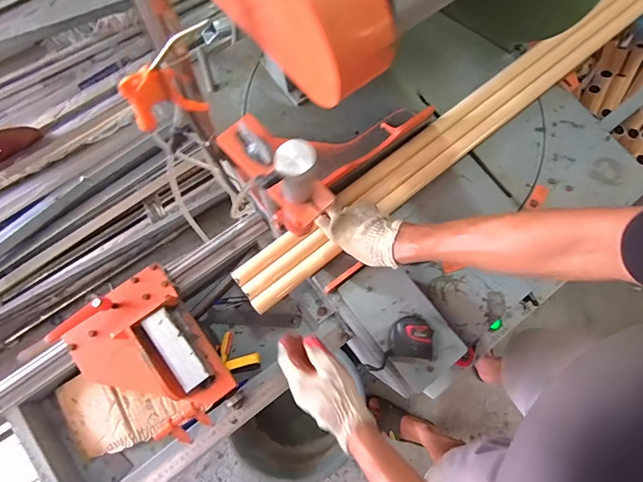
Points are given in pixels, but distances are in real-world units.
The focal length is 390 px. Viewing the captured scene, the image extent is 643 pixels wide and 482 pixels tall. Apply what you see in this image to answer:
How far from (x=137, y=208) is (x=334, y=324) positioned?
91.2 cm

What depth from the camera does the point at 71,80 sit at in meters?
1.316

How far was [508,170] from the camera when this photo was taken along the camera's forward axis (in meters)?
0.702

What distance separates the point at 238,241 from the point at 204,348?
197mm

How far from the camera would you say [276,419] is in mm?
1118

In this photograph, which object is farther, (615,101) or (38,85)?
(38,85)

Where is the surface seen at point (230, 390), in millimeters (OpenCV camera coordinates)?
(-142, 236, 621)

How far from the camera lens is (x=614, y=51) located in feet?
2.967

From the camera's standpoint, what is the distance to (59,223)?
1.258m

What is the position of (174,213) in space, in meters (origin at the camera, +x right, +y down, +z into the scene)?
(-0.492, -0.092, 1.339)

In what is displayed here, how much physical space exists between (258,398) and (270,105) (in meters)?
0.534

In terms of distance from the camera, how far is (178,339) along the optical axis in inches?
23.50

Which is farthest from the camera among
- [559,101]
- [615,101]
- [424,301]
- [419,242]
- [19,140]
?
[19,140]

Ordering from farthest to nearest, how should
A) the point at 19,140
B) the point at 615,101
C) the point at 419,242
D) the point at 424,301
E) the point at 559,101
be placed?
the point at 19,140
the point at 615,101
the point at 559,101
the point at 424,301
the point at 419,242

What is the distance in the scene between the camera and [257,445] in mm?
1093

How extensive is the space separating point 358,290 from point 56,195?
3.535ft

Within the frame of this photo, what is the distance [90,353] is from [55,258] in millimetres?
810

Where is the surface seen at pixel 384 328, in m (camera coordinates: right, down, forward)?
(0.100, 0.138, 0.605)

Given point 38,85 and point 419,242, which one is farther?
point 38,85

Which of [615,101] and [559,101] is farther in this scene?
[615,101]

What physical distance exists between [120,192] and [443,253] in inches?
44.70

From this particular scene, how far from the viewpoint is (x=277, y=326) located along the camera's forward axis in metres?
0.745

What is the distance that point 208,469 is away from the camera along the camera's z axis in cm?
120.6
